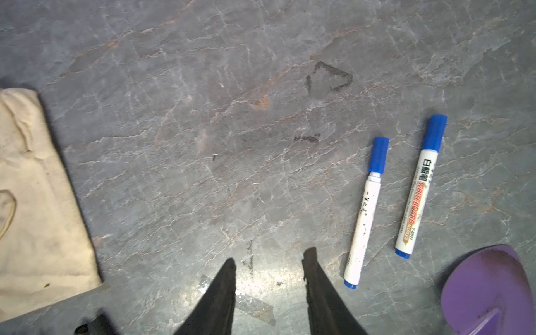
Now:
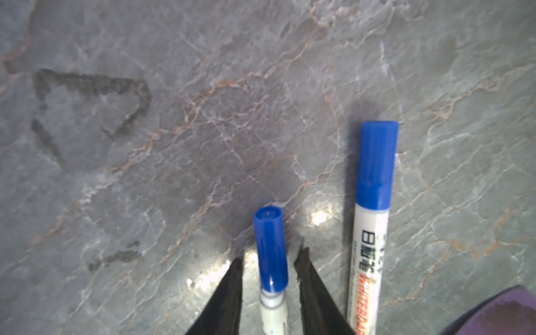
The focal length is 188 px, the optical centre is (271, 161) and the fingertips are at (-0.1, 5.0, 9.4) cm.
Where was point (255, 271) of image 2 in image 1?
[365, 169]
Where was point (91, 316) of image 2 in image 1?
[281, 163]
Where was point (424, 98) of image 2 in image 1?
[458, 117]
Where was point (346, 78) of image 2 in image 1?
[426, 98]
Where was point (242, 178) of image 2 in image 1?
[373, 123]
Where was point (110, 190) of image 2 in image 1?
[320, 109]
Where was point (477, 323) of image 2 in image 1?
[479, 256]
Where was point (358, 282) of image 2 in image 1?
[417, 187]
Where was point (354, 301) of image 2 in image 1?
[412, 199]
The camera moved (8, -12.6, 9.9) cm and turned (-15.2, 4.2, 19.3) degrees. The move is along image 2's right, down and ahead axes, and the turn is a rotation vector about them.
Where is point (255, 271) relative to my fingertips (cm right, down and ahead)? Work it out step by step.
In image 1: (365, 169)
Lens distortion: small
Corrected for the turn = (365, 169) rotated by (15.2, -4.2, -19.3) degrees = (341, 90)
Shift in y = 90 - 271 = -181 px
Pixels from centre = 90 - 161 = -71 px
Depth = (focal length * move down - pixels from centre * move ahead) / shift = (188 * (-12.6) - (-71) * 9.9) / (-181) = (-2368.8 - (-702.9)) / (-181) = -1665.9 / (-181) = 9.2 cm
Right of the camera ≈ -0.8 cm
Down from the camera ≈ 5.1 cm
Offset = (right, down, depth) - fingertips = (-0.8, 5.1, 9.2) - (-0.1, 5.0, 9.4) = (-0.7, 0.1, -0.2) cm
Between the fingers? yes
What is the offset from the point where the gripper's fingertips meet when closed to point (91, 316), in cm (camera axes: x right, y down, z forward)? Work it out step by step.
In image 1: (281, 163)
Lens distortion: small
Corrected for the turn = (281, 163) rotated by (15.2, -4.2, -19.3) degrees = (259, 112)
Shift in y = 112 - 316 = -204 px
Pixels from centre = 112 - 161 = -49 px
Depth = (focal length * move down - pixels from centre * move ahead) / shift = (188 * (-12.6) - (-49) * 9.9) / (-204) = (-2368.8 - (-485.1)) / (-204) = -1883.7 / (-204) = 9.2 cm
Right of the camera ≈ -8.8 cm
Down from the camera ≈ 7.2 cm
Offset = (right, down, depth) - fingertips = (-8.8, 7.2, 9.2) - (-0.1, 5.0, 9.4) = (-8.7, 2.2, -0.2) cm
Between the fingers? no
